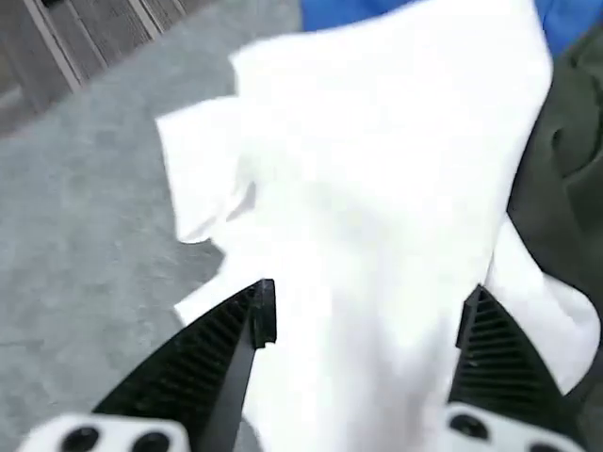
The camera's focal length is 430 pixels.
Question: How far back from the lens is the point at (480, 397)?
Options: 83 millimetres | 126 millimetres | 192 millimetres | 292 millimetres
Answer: 83 millimetres

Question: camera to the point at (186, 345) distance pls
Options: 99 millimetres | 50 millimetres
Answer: 99 millimetres

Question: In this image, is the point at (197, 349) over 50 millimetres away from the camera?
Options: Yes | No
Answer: Yes

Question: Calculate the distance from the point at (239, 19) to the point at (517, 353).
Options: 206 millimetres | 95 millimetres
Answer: 206 millimetres

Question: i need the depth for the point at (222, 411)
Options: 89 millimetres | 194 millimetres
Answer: 89 millimetres

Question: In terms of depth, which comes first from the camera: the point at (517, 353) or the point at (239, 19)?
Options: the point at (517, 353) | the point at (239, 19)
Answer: the point at (517, 353)

